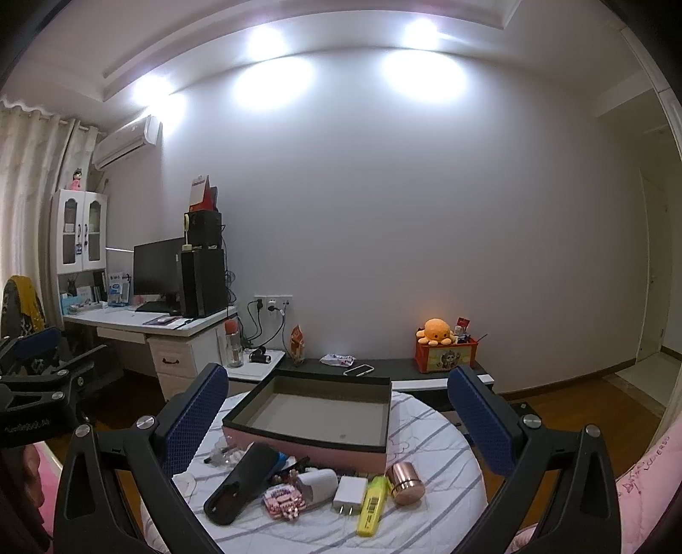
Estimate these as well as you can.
Looking through the camera, the surface at <199, 114> is about 1.43 metres away.
The surface at <390, 88> lies at roughly 1.29 metres from the camera.
Along the camera's viewing axis, the surface at <267, 222> is 1.48 metres out.
The distance between the camera and the surface at <295, 330> comes out to 1.48 metres.
